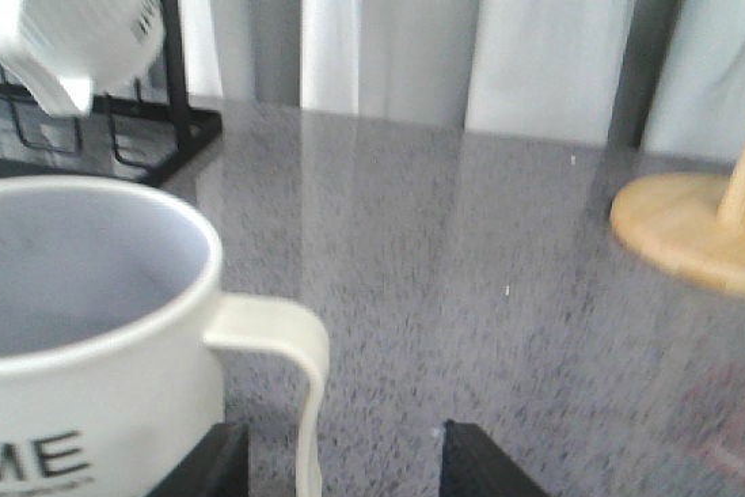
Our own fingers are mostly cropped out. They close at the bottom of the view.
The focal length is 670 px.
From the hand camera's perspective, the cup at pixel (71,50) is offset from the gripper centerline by 74 mm up.
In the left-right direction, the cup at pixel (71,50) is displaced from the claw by 142 mm left.
